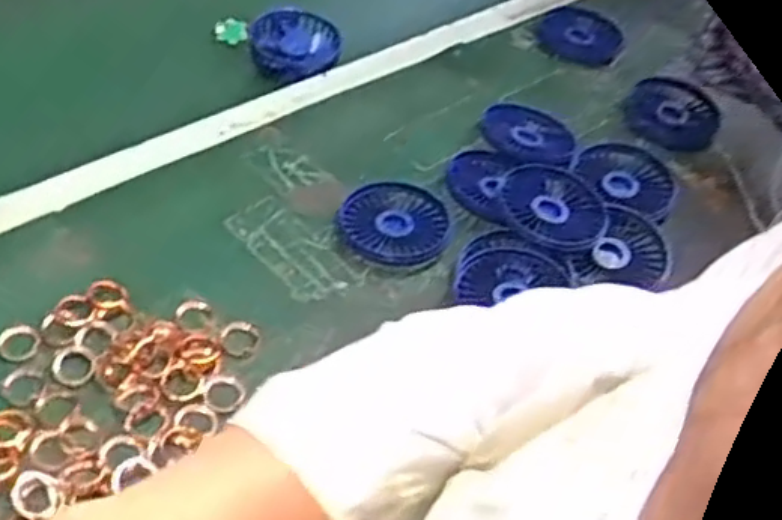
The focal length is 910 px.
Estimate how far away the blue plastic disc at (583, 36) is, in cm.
96.8
